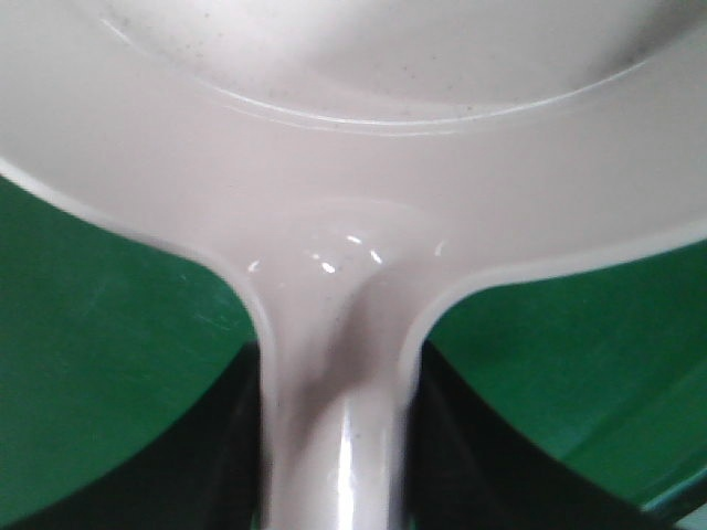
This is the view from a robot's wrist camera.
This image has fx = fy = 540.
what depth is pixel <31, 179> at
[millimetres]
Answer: 113 mm
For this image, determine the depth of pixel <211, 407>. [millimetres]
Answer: 89 mm
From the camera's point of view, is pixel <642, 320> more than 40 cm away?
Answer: no
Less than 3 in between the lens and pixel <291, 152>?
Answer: no
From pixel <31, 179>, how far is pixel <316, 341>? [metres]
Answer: 0.067 m
